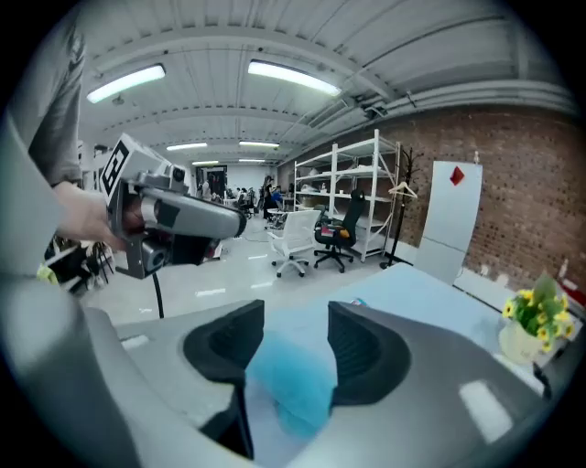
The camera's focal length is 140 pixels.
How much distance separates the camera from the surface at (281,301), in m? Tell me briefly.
Somewhere near 1.36 metres.
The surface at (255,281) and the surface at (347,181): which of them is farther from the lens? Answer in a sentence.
It would be the surface at (347,181).
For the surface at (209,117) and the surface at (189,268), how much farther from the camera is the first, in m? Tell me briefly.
Looks like 0.60 metres.
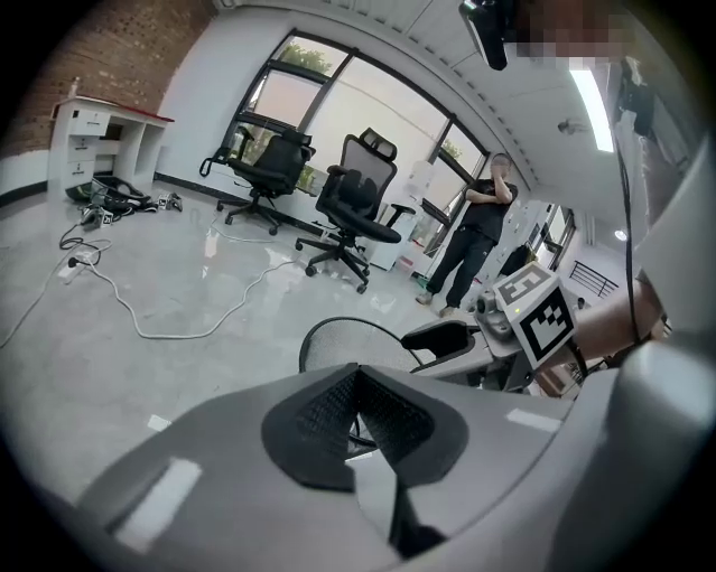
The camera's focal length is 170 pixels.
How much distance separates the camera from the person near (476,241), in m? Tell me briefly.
Somewhere near 1.39 metres.
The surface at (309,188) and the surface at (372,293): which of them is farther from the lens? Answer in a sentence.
It would be the surface at (309,188).
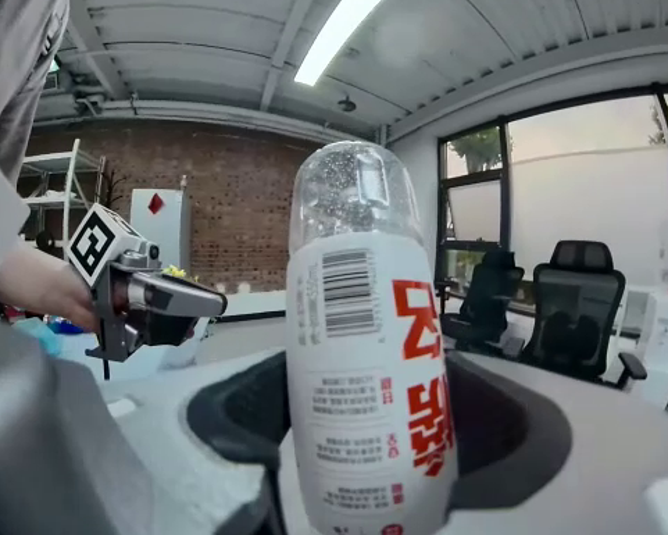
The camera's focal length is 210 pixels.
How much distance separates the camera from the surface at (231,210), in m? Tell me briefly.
Somewhere near 2.61 metres.
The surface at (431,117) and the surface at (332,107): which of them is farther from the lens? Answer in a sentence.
It would be the surface at (332,107).
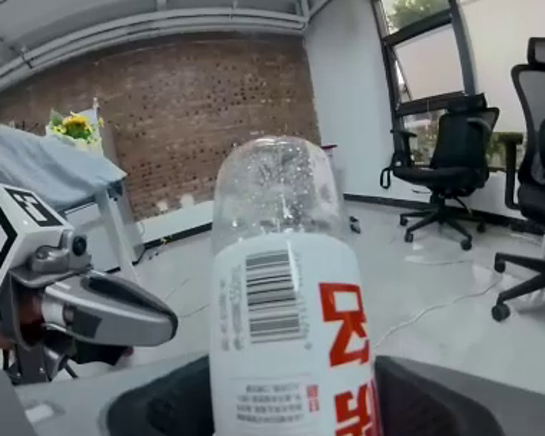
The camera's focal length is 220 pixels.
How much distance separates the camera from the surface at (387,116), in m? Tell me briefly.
Somewhere near 2.21 metres.
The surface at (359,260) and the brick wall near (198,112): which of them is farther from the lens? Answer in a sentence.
It would be the brick wall near (198,112).
